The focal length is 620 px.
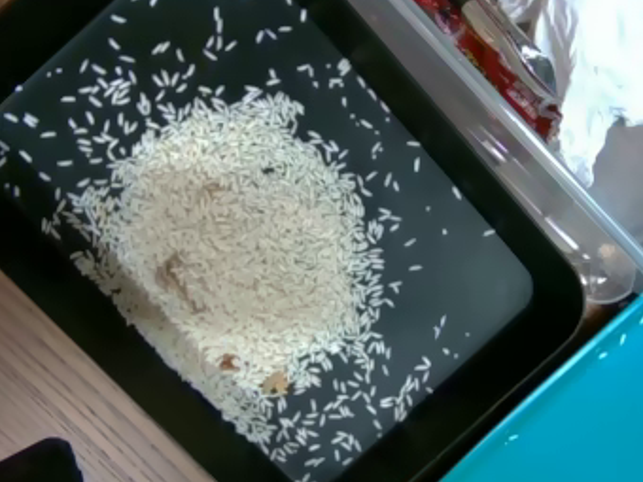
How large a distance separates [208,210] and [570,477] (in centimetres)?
23.8

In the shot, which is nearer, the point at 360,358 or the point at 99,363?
the point at 99,363

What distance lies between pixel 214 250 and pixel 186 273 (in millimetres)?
18

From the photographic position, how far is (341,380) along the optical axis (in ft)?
1.04

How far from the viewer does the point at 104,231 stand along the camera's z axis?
0.31 metres

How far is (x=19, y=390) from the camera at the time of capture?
322mm

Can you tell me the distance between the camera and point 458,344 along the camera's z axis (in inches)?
12.42

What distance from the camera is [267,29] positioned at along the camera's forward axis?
30.2 cm

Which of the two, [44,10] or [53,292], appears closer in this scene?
[44,10]

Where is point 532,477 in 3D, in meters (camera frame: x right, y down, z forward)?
(0.114, 0.128, 0.320)

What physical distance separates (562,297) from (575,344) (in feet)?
0.11

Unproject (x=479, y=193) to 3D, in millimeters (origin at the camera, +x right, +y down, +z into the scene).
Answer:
(79, -24, 302)

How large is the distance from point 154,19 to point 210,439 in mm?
207

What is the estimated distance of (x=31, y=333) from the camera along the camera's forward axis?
1.050 ft

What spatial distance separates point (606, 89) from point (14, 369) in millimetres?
320

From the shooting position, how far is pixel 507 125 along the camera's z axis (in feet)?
0.84

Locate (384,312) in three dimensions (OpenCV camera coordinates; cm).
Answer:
(3.3, 3.7, 31.4)

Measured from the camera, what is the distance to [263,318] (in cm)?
31.4

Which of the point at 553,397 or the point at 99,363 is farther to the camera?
the point at 553,397

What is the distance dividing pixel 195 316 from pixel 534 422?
18.6 cm

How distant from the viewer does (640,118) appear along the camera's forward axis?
292mm
